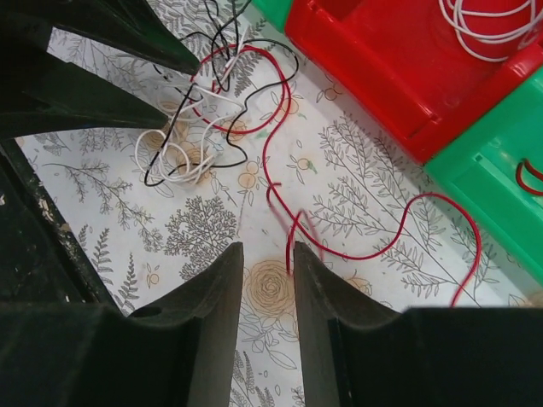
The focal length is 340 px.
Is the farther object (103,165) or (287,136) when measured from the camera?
(103,165)

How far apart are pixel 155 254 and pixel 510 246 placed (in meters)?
0.228

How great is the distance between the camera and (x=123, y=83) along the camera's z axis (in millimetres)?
269

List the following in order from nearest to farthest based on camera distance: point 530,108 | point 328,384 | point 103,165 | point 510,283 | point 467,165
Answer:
1. point 328,384
2. point 530,108
3. point 467,165
4. point 510,283
5. point 103,165

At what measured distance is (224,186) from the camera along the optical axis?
0.803ft

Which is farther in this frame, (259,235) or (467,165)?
(259,235)

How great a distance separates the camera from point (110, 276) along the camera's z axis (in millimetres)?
259

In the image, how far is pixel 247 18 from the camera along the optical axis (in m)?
0.251

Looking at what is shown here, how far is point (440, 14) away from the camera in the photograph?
0.219 meters

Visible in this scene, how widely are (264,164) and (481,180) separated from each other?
0.133 metres

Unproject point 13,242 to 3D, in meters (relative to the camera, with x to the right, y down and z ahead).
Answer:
(-0.223, 0.034, 0.286)

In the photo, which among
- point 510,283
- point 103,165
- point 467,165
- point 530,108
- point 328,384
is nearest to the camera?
point 328,384

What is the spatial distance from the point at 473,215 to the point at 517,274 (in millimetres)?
57

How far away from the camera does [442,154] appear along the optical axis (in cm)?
17.6

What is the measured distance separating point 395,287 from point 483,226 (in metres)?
0.064

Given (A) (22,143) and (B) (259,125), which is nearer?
(B) (259,125)

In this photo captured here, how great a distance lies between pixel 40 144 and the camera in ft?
0.926

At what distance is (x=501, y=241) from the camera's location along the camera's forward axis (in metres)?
0.179

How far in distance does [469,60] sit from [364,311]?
0.209 metres

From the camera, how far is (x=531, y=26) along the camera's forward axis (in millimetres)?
191

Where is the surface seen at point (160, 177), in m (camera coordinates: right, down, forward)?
(-0.085, -0.020, 0.256)

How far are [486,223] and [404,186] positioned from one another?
5.4cm

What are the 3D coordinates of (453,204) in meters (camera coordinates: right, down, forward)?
(0.105, 0.000, 0.193)
